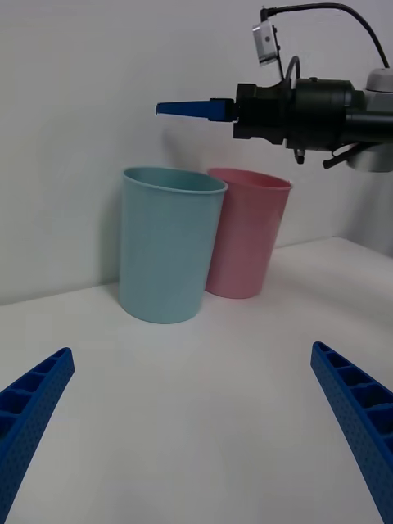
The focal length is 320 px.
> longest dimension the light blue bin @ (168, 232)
about 265 mm
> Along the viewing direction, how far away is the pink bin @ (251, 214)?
about 524 mm
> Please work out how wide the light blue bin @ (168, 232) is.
about 135 mm
